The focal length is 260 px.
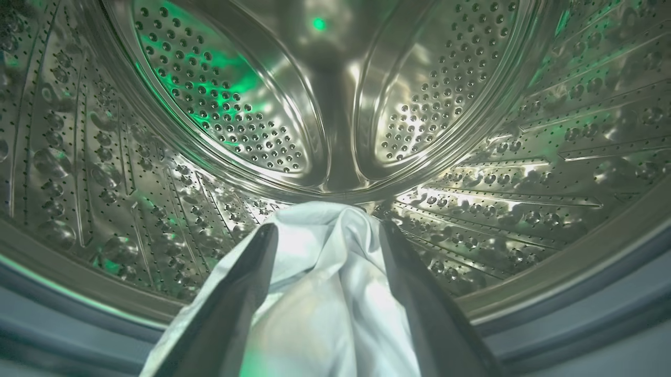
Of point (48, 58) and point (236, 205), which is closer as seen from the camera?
point (48, 58)

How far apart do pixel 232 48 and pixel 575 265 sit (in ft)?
1.17

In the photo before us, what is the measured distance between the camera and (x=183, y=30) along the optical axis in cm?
28.8

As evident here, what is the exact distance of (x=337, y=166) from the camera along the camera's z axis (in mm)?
380

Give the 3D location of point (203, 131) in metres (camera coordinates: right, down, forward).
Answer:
(-0.179, -0.069, 0.353)

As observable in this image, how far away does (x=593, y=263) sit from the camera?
12.4 centimetres

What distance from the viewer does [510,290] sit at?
0.487 feet

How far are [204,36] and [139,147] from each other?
0.15m

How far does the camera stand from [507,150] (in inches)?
11.48

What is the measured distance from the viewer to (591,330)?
0.11 meters

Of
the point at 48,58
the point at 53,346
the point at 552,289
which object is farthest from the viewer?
the point at 48,58

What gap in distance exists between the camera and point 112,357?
0.11 meters

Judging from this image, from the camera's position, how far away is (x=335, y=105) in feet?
1.06

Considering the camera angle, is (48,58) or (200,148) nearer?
(48,58)

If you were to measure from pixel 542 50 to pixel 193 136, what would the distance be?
17.12 inches

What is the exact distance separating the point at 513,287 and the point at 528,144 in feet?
0.62

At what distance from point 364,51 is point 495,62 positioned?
16.1 centimetres

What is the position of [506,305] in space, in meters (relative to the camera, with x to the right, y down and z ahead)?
(0.099, 0.071, 0.145)

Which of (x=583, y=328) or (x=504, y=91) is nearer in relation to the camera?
(x=583, y=328)

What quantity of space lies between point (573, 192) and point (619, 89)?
90mm

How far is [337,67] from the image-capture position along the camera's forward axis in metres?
0.30

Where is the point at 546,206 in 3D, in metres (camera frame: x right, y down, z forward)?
(0.196, 0.022, 0.231)

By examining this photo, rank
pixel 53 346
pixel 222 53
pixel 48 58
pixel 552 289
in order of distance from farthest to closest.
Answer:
pixel 222 53, pixel 48 58, pixel 552 289, pixel 53 346
